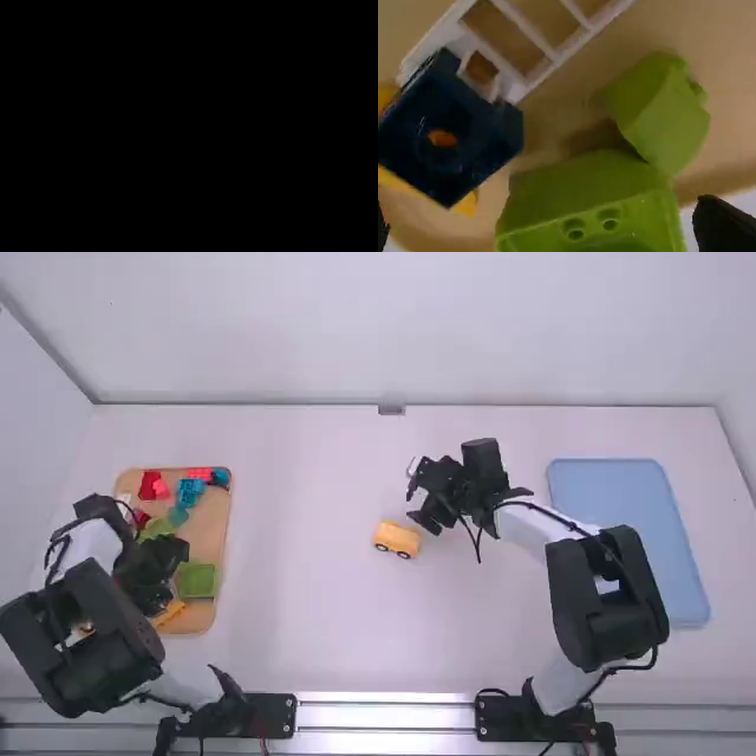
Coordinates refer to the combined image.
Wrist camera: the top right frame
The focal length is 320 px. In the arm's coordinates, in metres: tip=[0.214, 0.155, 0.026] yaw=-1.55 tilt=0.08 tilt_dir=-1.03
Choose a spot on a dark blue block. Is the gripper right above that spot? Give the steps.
Dark blue block: at (444, 129)
Where the gripper would land: (532, 124)
Offset right in the picture ≈ -0.027 m
Offset up in the picture ≈ 0.026 m
Picture right, in the arm's axes = (cos(yaw), sin(yaw)) = (cos(-1.55), sin(-1.55)) = (0.021, -1.000)
Picture up, in the arm's axes = (-sin(yaw), cos(yaw)) = (1.000, 0.021)
Move = offset right × picture right + offset up × picture up = -0.027 × (0.021, -1.000) + 0.026 × (1.000, 0.021) = (0.025, 0.028) m
Goal = tip + move = (0.214, 0.155) + (0.025, 0.028) = (0.239, 0.183) m
Distance to move = √(0.025² + 0.028²) = 0.038 m
Lined up (within 0.02 m)? 0.038 ≥ 0.02, so no
